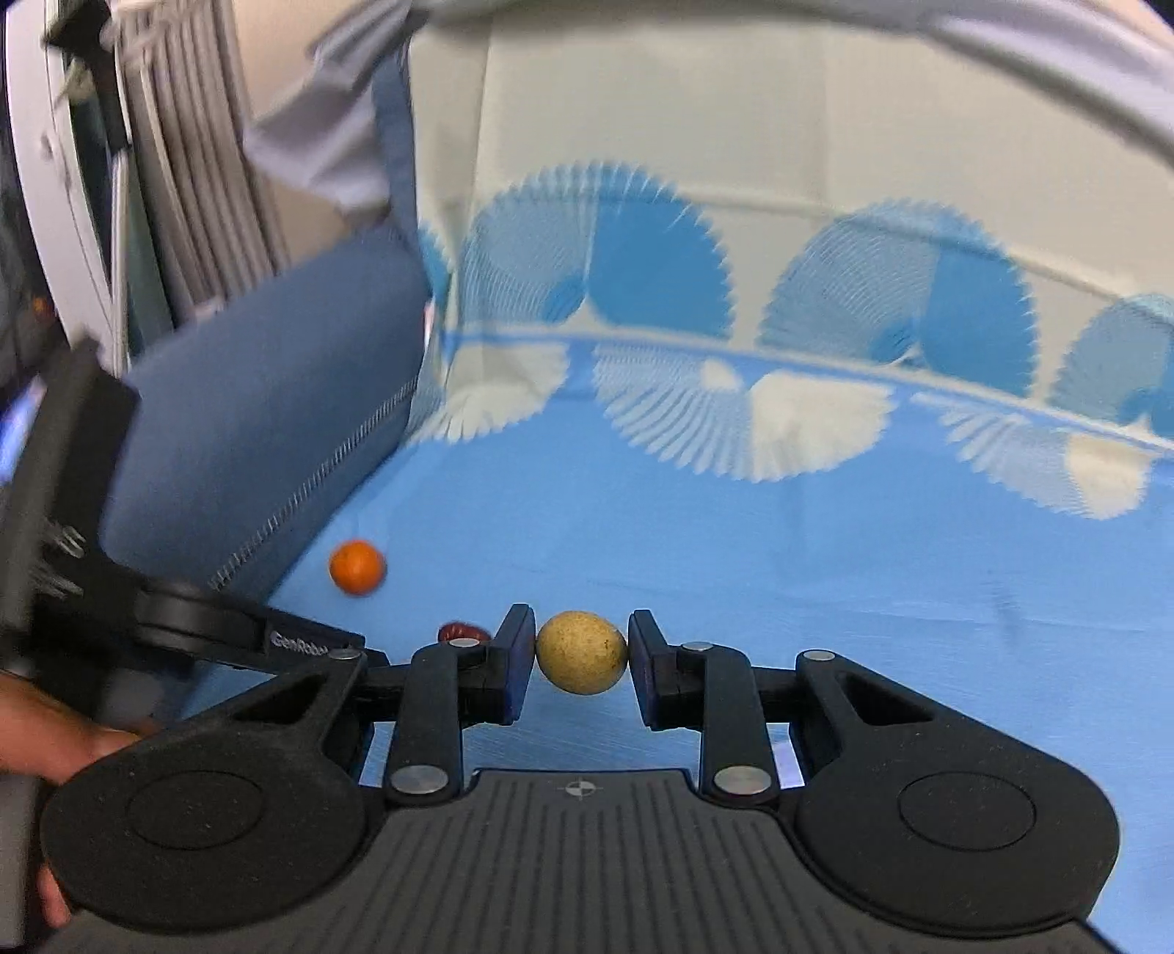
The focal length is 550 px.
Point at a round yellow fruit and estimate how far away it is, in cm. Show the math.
Pixel: (580, 650)
Edges: (539, 632), (622, 674)
Apparent size = √((622 − 539)² + (674 − 632)²) = 93 px
Actual size ≈ 2.3 cm
Distance from the camera = focal length × actual size / apparent size = 550 × 2.3 / 93 = 13.6 cm
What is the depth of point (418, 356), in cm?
51.6
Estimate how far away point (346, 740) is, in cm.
7.3
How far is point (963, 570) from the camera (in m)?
0.296
